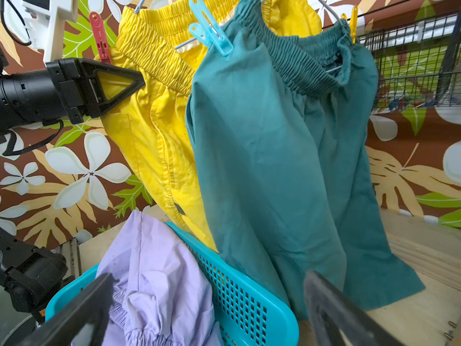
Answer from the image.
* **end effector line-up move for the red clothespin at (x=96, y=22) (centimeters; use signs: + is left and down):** (14.5, -13.7)
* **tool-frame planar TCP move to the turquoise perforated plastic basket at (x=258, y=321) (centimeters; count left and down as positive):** (-7.1, 21.5)
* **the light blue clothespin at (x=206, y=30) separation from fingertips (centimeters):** 19.7
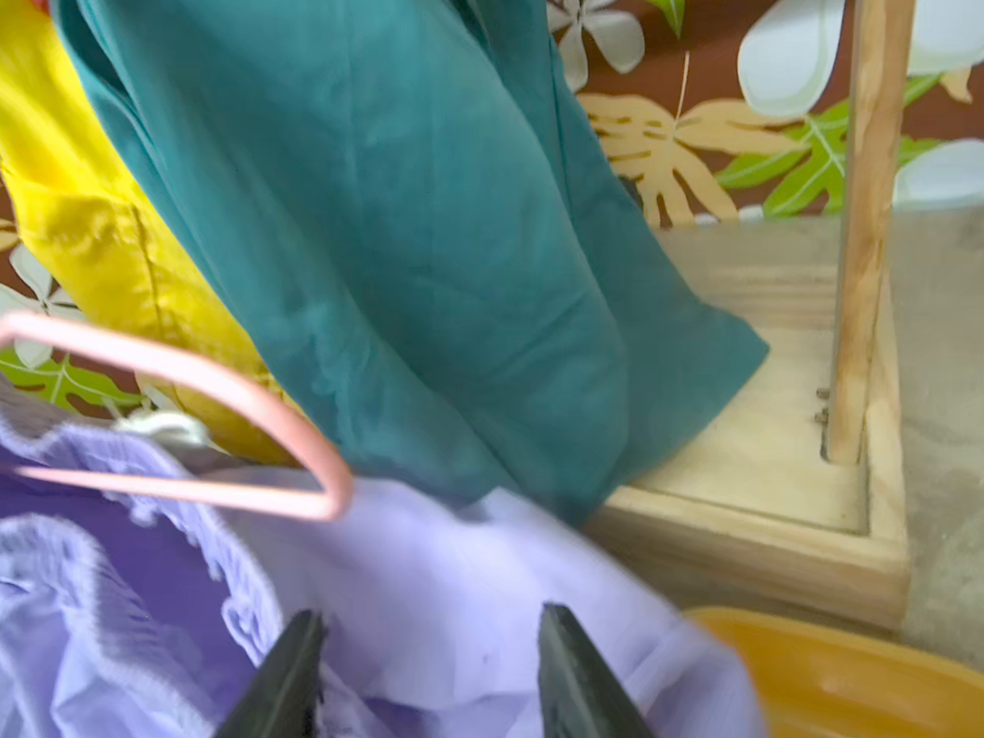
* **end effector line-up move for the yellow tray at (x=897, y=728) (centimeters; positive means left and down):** (-20.7, 16.3)
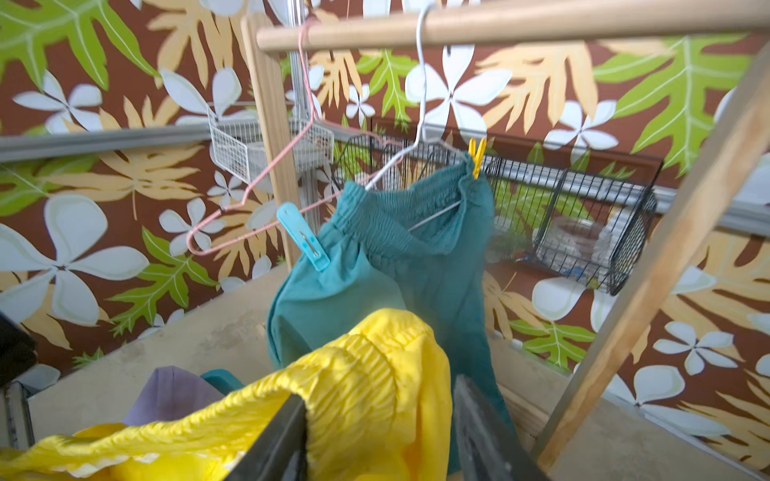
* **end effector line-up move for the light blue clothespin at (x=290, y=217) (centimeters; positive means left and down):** (7.0, -1.3)
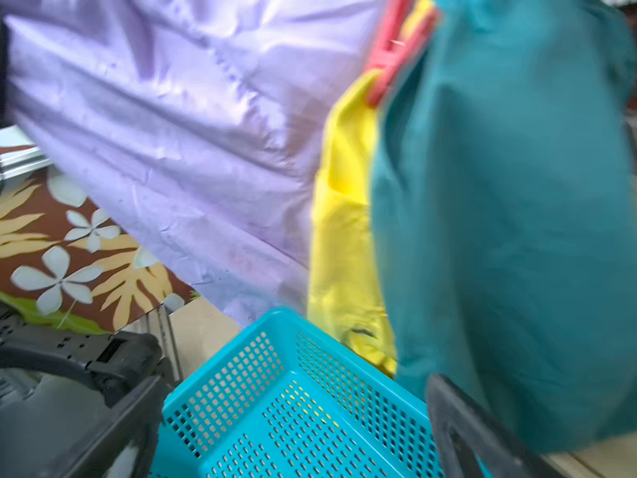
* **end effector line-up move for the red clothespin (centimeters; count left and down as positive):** (-5.4, -10.8)
